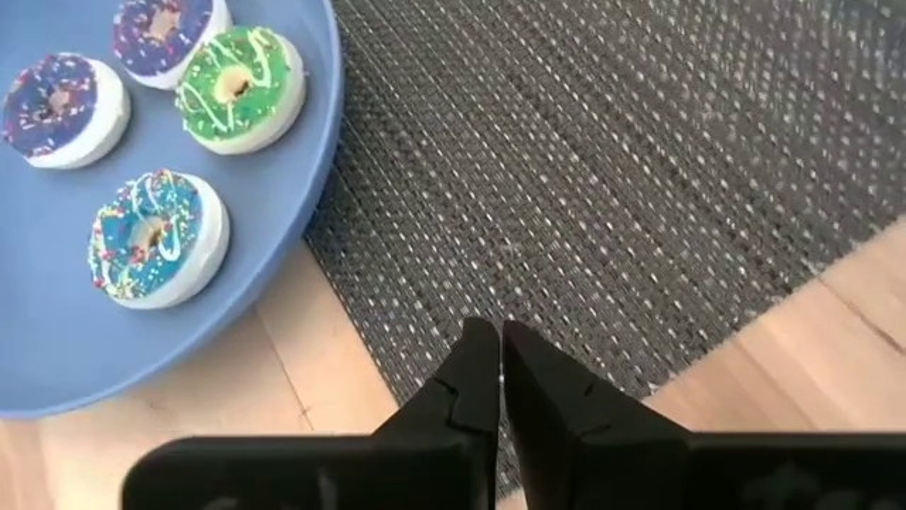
If you faced the camera, which of your ears, left or right, would be farther from the green donut @ (x=231, y=89)?
A) left
B) right
-> A
Moving sideways at a steady speed, the green donut @ (x=231, y=89) would exit the picture slowest by heading which way, right or left?
A) left
B) right
-> B
